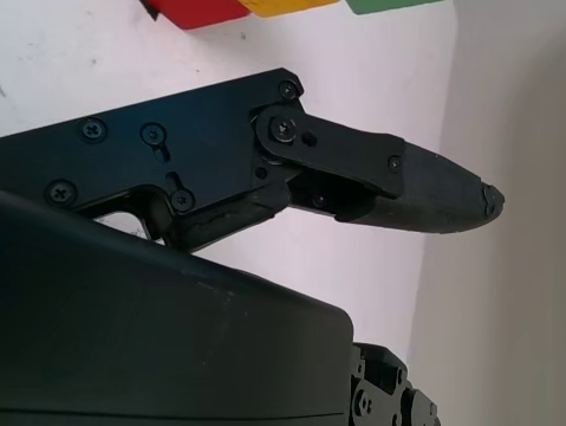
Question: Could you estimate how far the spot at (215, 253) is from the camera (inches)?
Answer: 11.6

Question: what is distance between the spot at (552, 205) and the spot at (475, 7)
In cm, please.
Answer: 86.4

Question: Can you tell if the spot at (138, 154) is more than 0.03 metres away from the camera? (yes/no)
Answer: Yes.

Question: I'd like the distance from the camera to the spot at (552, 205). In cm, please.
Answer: 101.6

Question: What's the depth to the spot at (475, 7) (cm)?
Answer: 153.0

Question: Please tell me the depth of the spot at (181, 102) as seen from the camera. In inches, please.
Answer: 3.5

